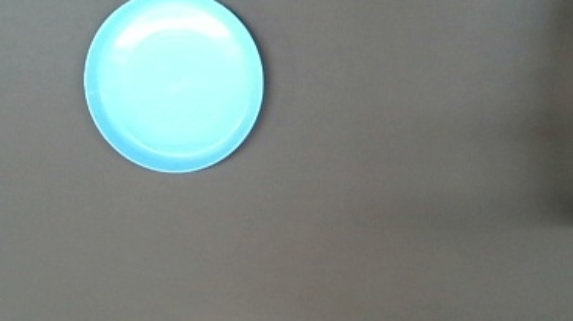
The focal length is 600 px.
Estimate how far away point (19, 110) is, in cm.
64.7
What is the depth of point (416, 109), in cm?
61.3
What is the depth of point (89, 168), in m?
0.650
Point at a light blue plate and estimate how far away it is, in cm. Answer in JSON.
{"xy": [174, 67], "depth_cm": 62.0}
